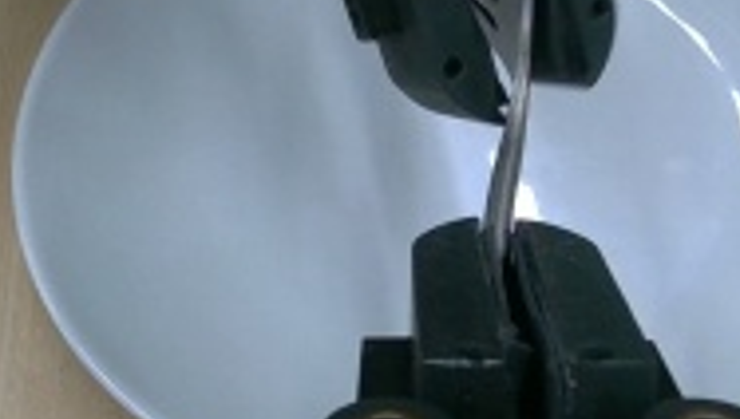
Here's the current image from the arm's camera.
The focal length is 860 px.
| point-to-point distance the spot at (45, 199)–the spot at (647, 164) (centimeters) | 13.9 |
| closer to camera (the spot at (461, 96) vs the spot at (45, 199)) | spot at (461, 96) |
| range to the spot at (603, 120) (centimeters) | 21.6 |
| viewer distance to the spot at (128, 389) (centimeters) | 16.2 |
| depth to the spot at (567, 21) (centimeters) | 13.3 |
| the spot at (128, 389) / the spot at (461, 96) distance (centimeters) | 8.4 |
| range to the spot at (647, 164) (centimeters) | 20.7 |
